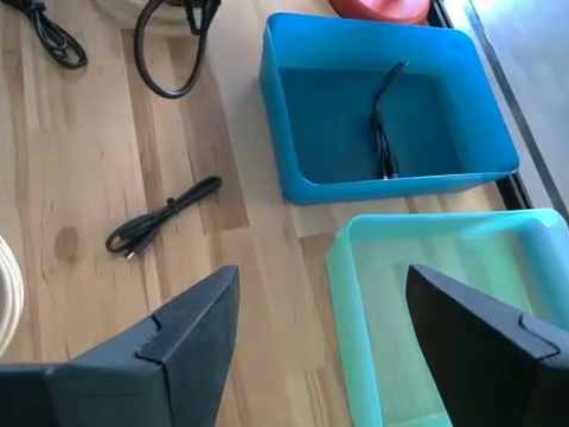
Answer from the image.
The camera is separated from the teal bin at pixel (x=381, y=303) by 14.8 in.
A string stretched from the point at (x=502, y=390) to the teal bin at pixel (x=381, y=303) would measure 12.7 in.
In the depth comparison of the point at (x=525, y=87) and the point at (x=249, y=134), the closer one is the point at (x=249, y=134).
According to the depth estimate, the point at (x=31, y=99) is 13.9 in from the camera.
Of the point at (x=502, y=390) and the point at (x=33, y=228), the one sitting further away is the point at (x=33, y=228).
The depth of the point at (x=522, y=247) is 16.9 in.
